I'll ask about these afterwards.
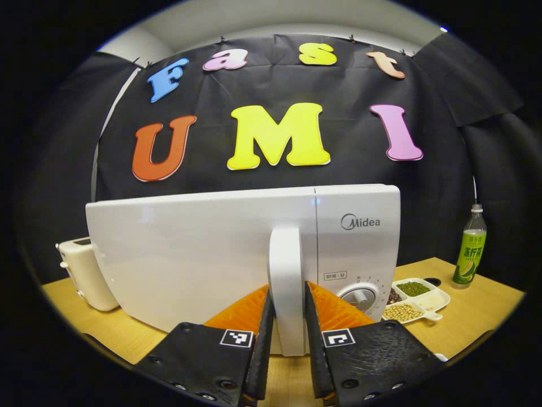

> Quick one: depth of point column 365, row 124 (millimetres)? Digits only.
508
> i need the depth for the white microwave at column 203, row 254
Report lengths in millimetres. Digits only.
139
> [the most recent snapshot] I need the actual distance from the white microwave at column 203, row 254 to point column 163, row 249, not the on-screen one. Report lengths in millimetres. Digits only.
47
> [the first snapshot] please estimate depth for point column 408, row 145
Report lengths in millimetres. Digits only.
474
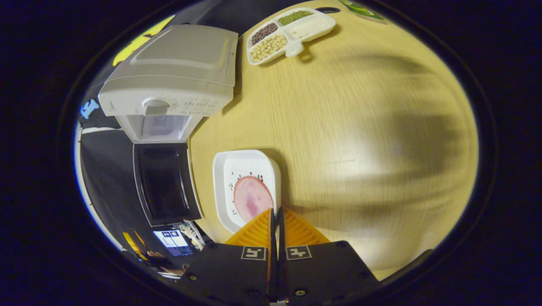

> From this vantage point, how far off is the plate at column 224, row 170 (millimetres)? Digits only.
222
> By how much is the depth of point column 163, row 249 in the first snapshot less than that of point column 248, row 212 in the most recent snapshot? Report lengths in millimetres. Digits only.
25
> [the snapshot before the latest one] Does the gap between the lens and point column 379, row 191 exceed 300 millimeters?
no
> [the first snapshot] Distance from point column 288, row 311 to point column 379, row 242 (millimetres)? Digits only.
92
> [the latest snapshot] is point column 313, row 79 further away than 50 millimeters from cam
yes
